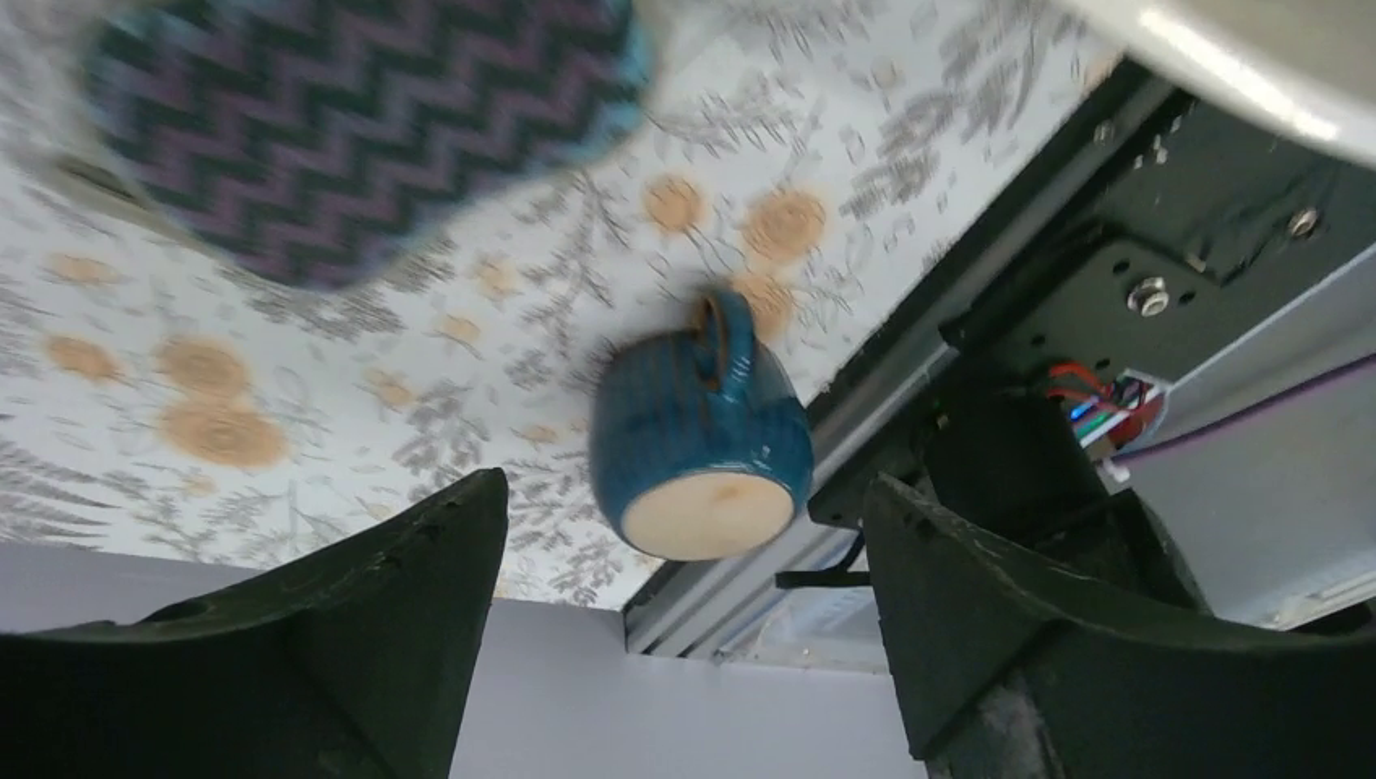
Is the blue mug narrow enough for the robot's fingers, which open to 4.8 in?
Answer:
yes
Which direction, right or left, gets the zigzag knitted cloth at (312, 122) over to the blue mug?
Answer:
right
Which way does the zigzag knitted cloth at (312, 122) have to go in the picture to reach the blue mug? Up or down?
Answer:
down
